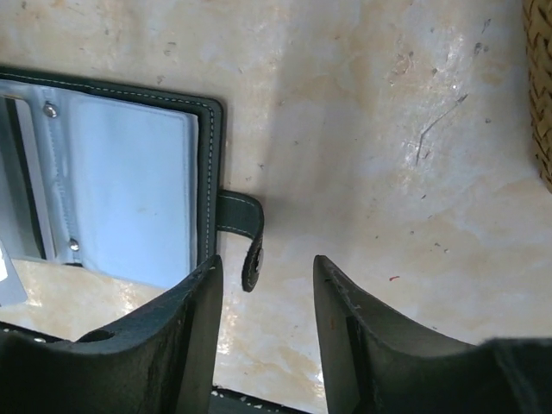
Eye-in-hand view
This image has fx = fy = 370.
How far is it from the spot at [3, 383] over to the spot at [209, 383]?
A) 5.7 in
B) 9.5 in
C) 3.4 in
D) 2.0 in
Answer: C) 3.4 in
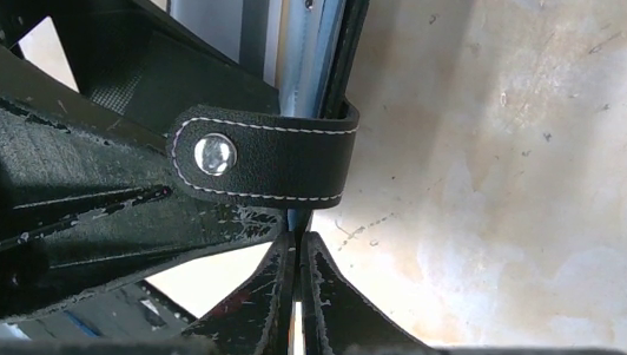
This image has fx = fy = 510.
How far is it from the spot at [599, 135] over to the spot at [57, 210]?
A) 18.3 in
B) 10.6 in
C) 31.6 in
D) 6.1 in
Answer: D) 6.1 in
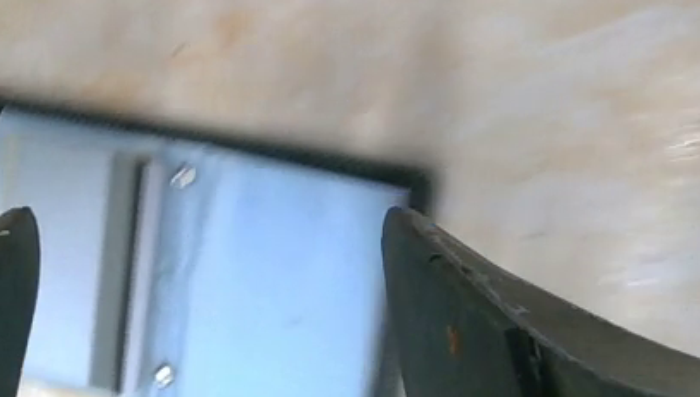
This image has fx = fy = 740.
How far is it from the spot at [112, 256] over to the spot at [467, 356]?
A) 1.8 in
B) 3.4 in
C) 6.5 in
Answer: C) 6.5 in
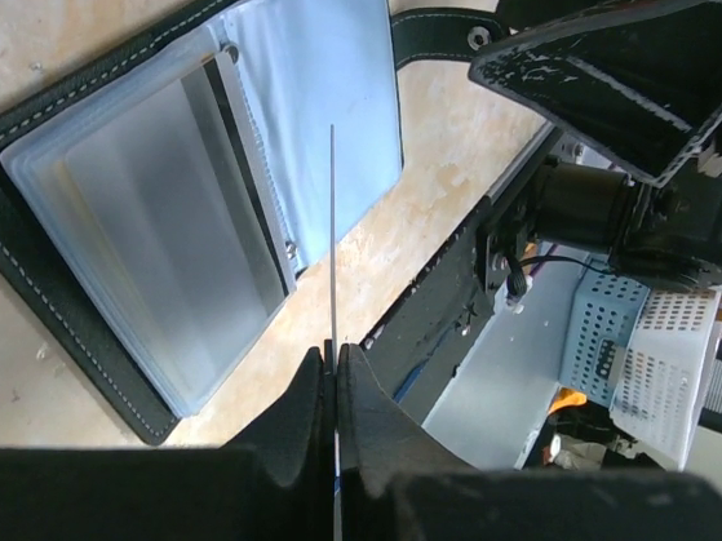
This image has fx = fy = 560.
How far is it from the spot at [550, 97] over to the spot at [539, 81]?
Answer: 0.3 in
